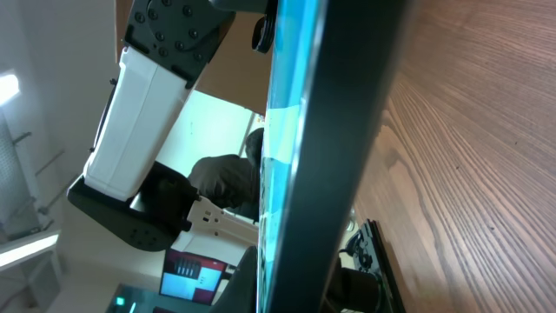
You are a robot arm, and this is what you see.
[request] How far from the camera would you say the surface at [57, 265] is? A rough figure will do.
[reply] That's 3.73 meters.
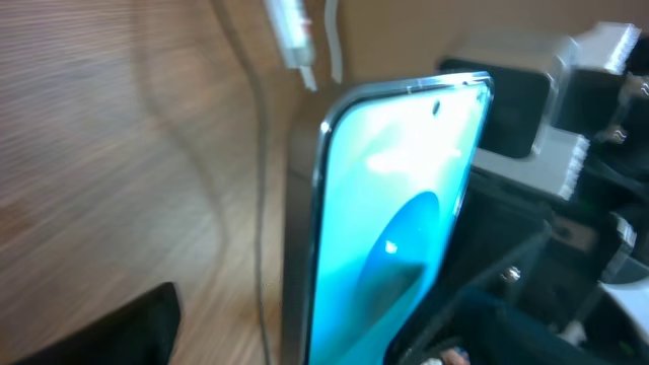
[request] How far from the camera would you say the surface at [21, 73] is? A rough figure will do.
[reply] That's 0.16 meters.
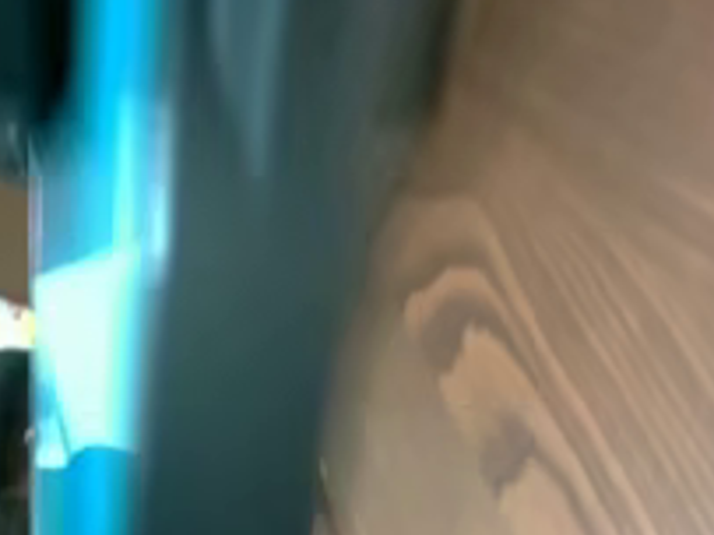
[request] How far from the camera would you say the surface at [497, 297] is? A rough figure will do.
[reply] That's 0.71 meters.
